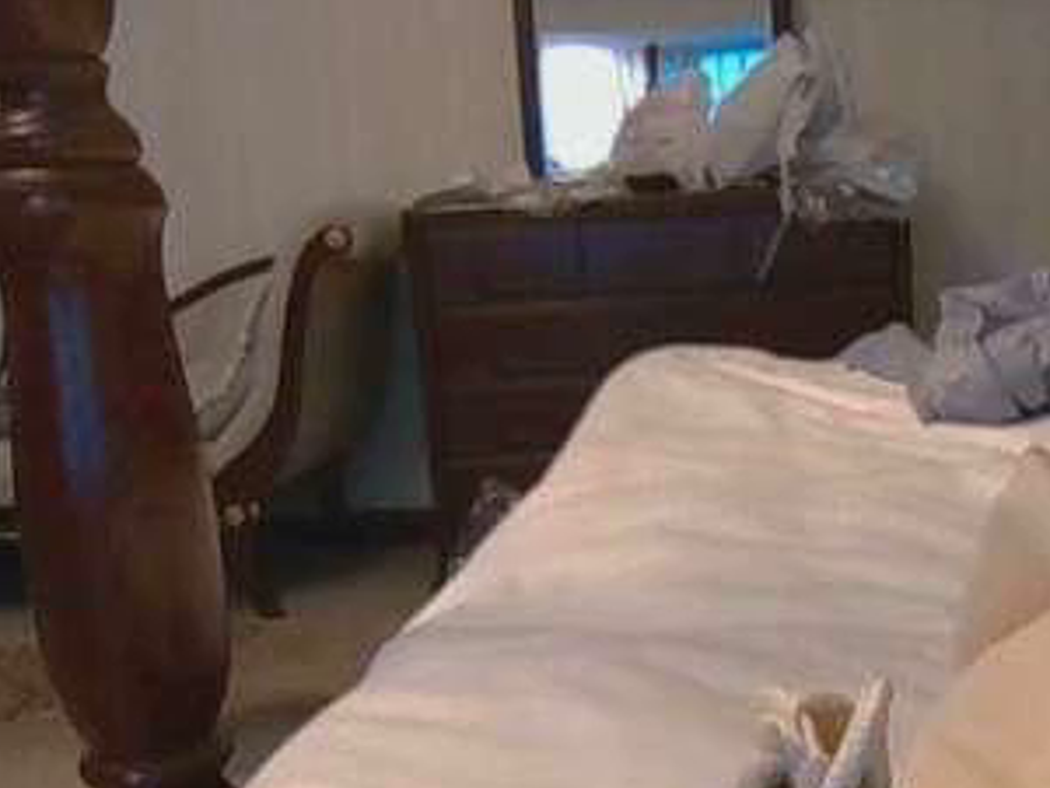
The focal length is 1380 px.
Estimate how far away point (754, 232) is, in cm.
304.0
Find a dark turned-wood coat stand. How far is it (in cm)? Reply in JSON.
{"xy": [110, 481], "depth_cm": 68.7}
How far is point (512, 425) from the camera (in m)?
3.125
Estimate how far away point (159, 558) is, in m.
0.704
